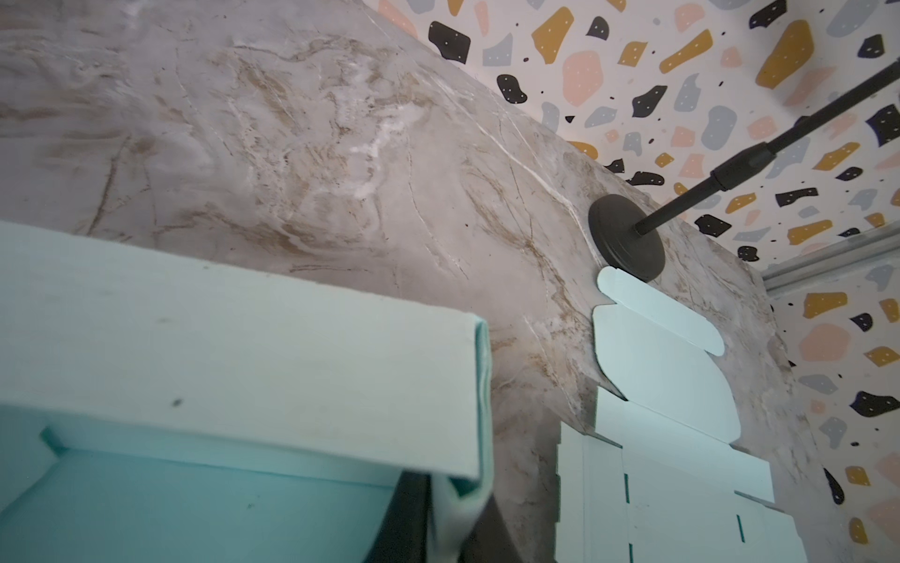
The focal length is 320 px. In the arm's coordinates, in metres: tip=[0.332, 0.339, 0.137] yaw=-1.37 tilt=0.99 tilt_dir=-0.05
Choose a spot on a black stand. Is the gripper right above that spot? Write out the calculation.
Black stand: pixel (623, 227)
Going straight down, the gripper lands at: (369, 455)
Error right in the picture ≈ 0.283 m
Error up in the picture ≈ 0.225 m
Picture right, in the arm's axes = (cos(yaw), sin(yaw)) = (cos(-1.37), sin(-1.37)) = (0.199, -0.980)
Picture up, in the arm's axes = (-sin(yaw), cos(yaw)) = (0.980, 0.199)
Move = error right × picture right + error up × picture up = 0.283 × (0.199, -0.980) + 0.225 × (0.980, 0.199) = (0.277, -0.233) m
Target = tip + move = (0.332, 0.339) + (0.277, -0.233) = (0.609, 0.106) m
Distance to move = √(0.277² + (-0.233)²) = 0.362 m
Lined up (within 0.02 m)? 0.362 ≥ 0.02, so no
